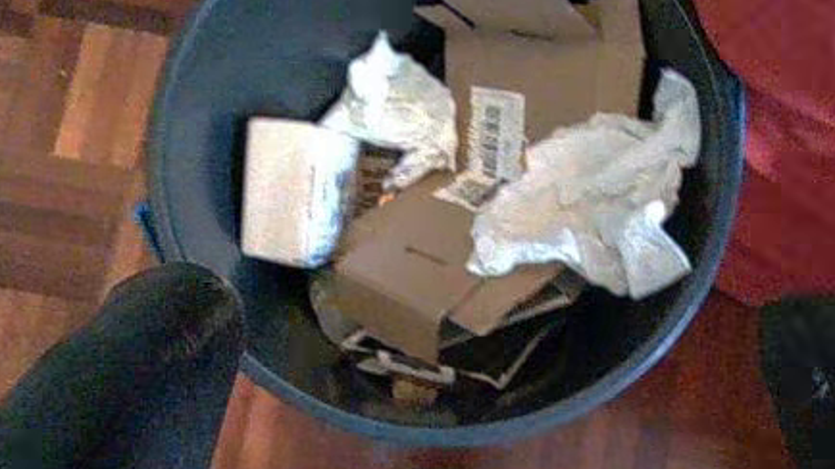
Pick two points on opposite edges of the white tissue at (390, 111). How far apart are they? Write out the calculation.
Physical size: about 9.2 cm
Edges: (349, 74), (451, 167)
Size in pixels = sqrt((451 - 349)^2 + (167 - 74)^2) = 138 px
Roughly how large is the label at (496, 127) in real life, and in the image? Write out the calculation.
Physical size: about 5.7 cm
Edges: (493, 179), (499, 91)
Size in pixels = sqrt((499 - 493)^2 + (179 - 91)^2) = 88 px
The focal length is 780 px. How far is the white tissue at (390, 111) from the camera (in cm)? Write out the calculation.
Distance from the camera = focal length * physical size / size in pixels = 780 * 9.2 / 138 = 52.0 cm
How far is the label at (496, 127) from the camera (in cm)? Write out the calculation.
Distance from the camera = focal length * physical size / size in pixels = 780 * 5.7 / 88 = 50.5 cm
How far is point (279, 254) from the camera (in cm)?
44.9
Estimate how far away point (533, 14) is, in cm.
43.9
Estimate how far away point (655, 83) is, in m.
0.426
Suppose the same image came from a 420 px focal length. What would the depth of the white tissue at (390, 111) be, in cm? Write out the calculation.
Distance from the camera = focal length * physical size / size in pixels = 420 * 9.2 / 138 = 28.0 cm
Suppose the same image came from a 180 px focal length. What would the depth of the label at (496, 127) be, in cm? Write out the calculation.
Distance from the camera = focal length * physical size / size in pixels = 180 * 5.7 / 88 = 11.7 cm
